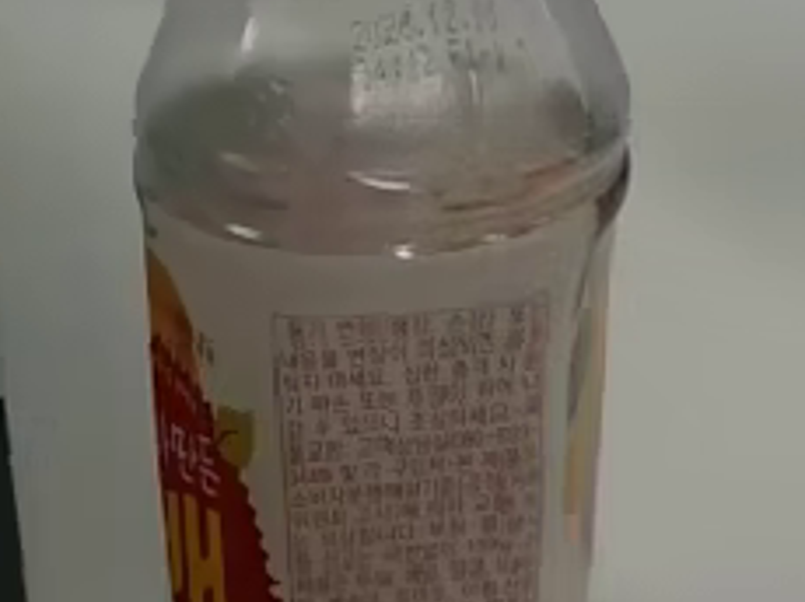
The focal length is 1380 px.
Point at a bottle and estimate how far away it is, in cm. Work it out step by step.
Pixel: (379, 400)
Opposite edges: (148, 325), (607, 325)
Apparent size = 607 - 148 = 459 px
Actual size ≈ 6.3 cm
Distance = focal length · actual size / apparent size = 1380 · 6.3 / 459 = 18.9 cm
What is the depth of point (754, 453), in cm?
34.7
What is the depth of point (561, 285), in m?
0.174
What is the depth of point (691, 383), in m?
0.378
